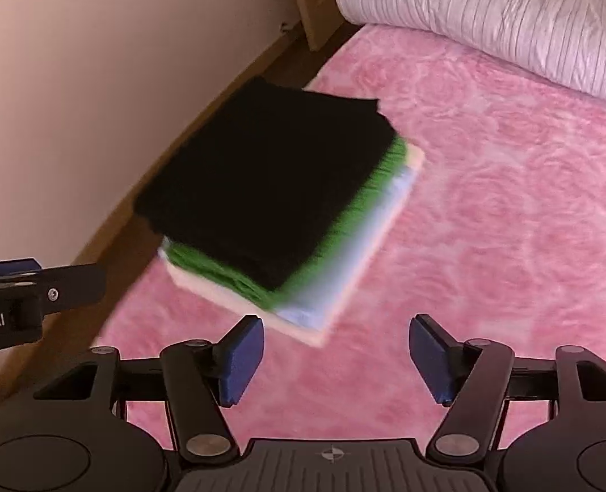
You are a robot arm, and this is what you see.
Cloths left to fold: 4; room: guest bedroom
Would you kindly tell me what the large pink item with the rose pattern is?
It is a bed cover.
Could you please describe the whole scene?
A neat stack of folded cloths in several colours sits on a bed beside a pale wall. A striped, padded piece of bedding lies at the top right. The gripper's dark fingers with blue pads are visible along the bottom.
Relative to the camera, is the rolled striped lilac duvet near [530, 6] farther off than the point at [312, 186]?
yep
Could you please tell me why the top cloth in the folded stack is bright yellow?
It's actually black, not yellow.
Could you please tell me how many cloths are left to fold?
There are 4 cloths left to fold.
